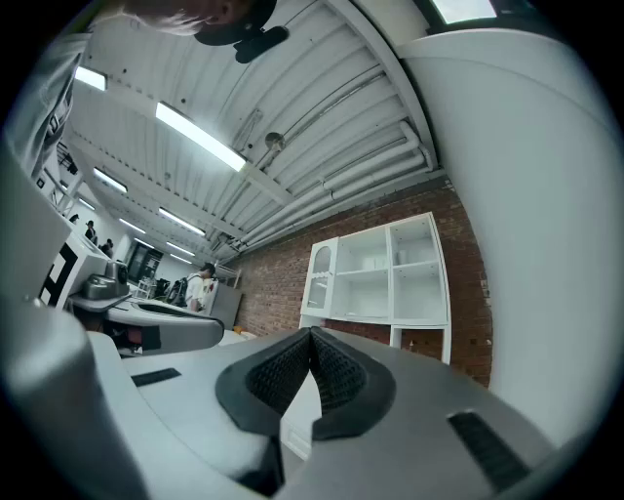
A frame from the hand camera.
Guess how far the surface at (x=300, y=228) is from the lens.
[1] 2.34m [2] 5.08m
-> 1
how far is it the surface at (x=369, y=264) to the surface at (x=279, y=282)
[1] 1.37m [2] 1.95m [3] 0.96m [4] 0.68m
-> 1
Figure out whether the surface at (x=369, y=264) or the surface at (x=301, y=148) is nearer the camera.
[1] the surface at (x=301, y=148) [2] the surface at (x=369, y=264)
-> 2
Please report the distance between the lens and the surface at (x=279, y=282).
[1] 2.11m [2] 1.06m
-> 1
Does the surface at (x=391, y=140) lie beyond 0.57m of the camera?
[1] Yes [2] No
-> 1
